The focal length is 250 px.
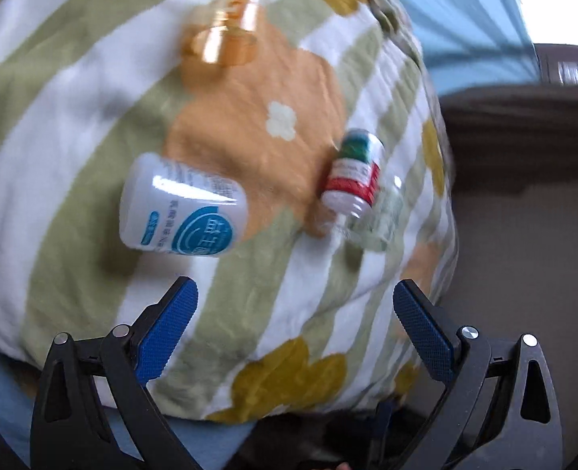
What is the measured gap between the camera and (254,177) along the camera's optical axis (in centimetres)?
23.0

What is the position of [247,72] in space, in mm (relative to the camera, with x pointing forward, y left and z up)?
(212, 44, 166)

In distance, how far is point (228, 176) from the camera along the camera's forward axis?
0.212 meters

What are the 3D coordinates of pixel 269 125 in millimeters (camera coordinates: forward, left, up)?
(240, 20, 113)

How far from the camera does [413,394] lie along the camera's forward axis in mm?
812

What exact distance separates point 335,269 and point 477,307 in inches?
39.01

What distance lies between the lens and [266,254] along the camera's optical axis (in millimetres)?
243

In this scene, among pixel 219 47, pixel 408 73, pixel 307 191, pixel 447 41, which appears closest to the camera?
pixel 219 47

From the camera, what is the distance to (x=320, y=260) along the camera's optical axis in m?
0.300

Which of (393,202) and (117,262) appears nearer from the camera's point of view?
(117,262)

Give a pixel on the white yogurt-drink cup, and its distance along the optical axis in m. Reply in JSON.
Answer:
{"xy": [182, 206], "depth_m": 0.124}

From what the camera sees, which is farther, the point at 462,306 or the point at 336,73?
the point at 462,306

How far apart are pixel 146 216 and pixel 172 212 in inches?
0.58

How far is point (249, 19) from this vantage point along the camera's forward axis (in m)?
0.148

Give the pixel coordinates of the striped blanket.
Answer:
(55, 133)

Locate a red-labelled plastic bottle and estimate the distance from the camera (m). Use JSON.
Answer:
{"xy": [354, 175], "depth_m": 0.258}

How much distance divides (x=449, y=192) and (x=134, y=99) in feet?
3.384

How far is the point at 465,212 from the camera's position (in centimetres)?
108.1

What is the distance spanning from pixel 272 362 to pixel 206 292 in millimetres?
125

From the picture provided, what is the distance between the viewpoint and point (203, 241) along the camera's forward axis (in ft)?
0.469

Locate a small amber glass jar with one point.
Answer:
[223,30]
